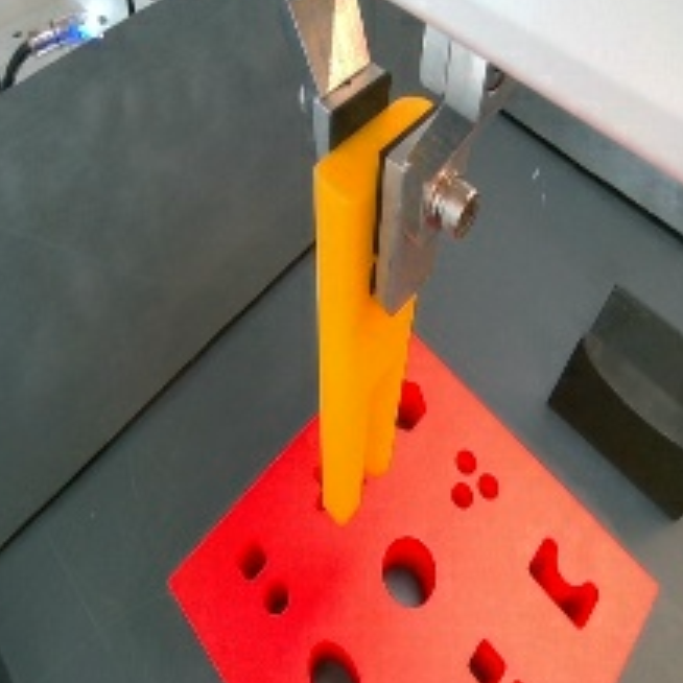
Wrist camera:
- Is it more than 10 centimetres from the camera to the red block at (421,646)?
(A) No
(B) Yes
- (B) Yes
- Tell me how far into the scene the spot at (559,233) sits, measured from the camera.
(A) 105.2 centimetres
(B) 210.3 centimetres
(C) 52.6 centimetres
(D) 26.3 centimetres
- (C) 52.6 centimetres
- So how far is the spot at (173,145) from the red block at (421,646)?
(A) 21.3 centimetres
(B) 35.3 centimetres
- (B) 35.3 centimetres
